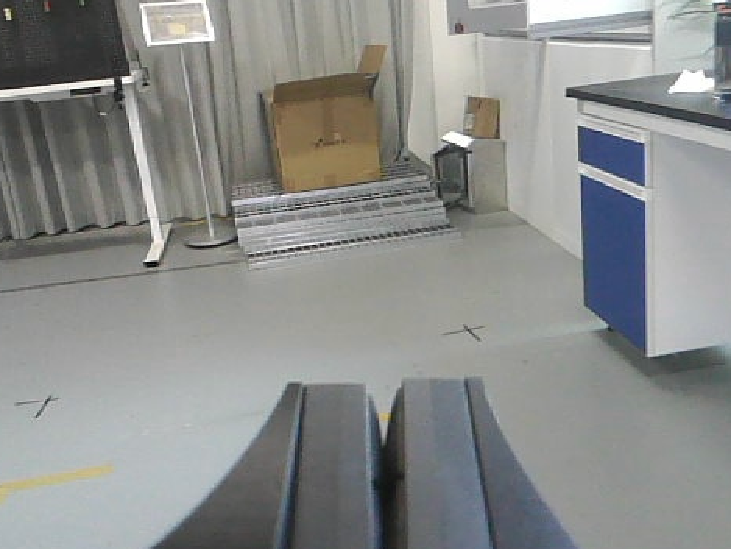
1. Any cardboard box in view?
Yes.
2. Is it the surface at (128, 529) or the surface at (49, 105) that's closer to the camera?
The surface at (128, 529).
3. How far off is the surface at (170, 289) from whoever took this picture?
Approx. 10.5 ft.
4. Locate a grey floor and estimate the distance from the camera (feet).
(214, 351), 8.4 ft
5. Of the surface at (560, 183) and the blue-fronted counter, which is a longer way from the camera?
The surface at (560, 183).
